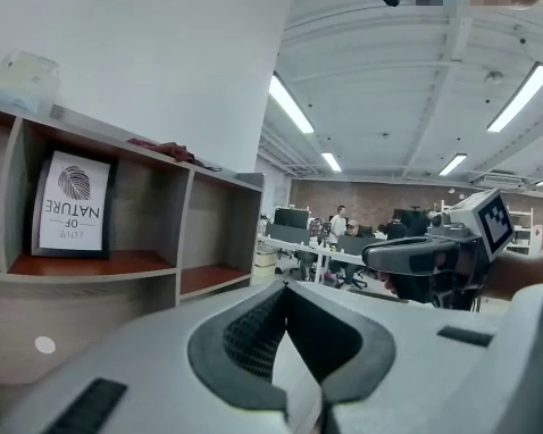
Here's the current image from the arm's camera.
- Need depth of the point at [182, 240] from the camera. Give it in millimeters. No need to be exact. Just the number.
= 331
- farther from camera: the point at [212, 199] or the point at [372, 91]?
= point at [372, 91]
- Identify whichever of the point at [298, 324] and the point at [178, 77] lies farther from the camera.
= point at [178, 77]
